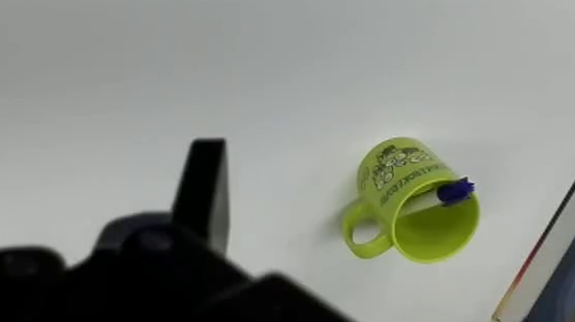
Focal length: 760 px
[request] Planning a pinch grasp on the mug: how wide is it in meters? Format: JSON
[reply] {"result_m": 0.117}
